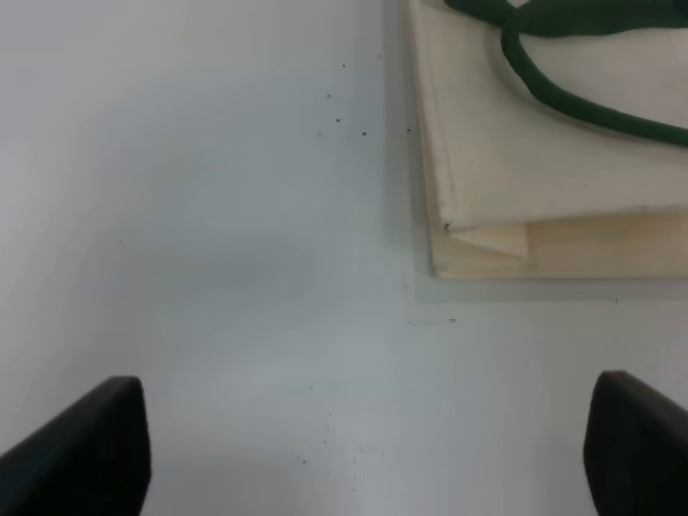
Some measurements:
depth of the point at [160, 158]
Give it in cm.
42.9 cm

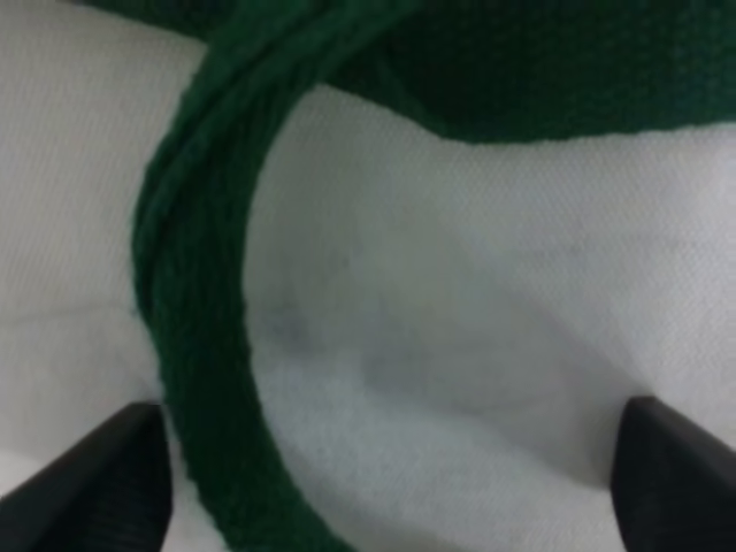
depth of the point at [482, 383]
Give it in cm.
11.9 cm

